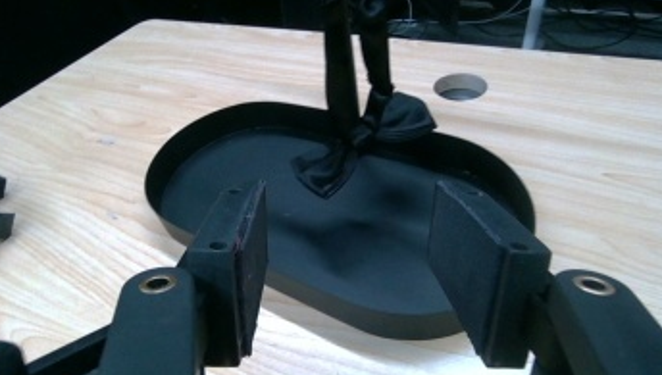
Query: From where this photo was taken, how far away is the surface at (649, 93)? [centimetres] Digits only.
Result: 36.3
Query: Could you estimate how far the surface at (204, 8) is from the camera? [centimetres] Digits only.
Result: 151.8
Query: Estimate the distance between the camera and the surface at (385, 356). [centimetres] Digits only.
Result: 23.2
